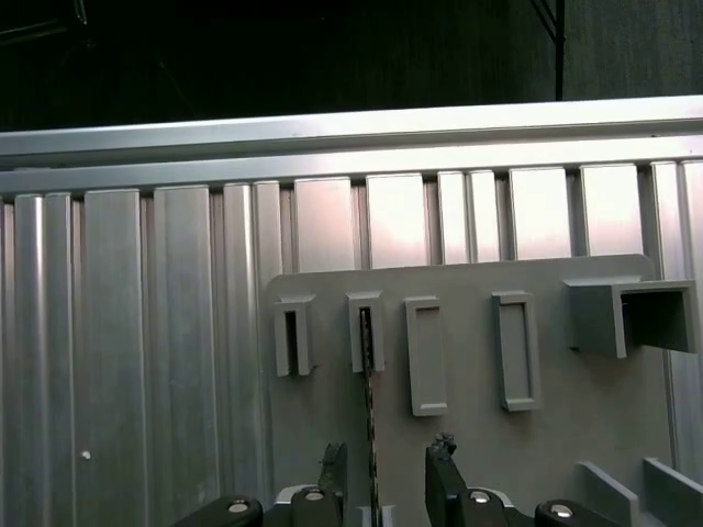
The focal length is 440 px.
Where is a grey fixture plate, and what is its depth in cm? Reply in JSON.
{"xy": [599, 412], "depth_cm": 22.9}
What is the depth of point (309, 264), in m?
0.239
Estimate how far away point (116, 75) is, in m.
1.102
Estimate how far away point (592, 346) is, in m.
0.212
